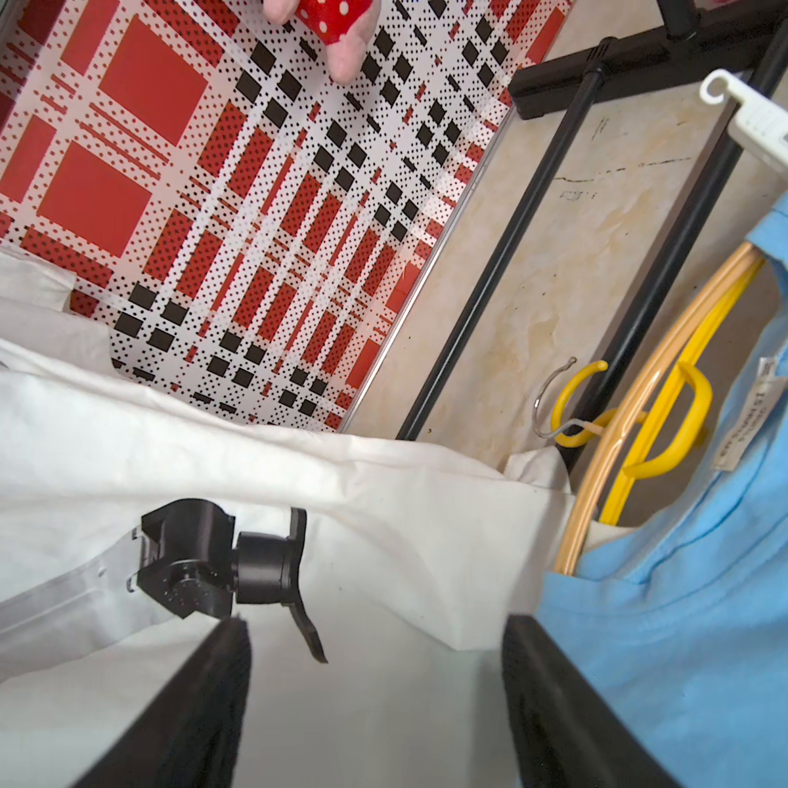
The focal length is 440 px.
1. Give the straight-line distance between the white clothespin located at (766, 129) and the tool tip. (Unit: m) Round it.
0.25
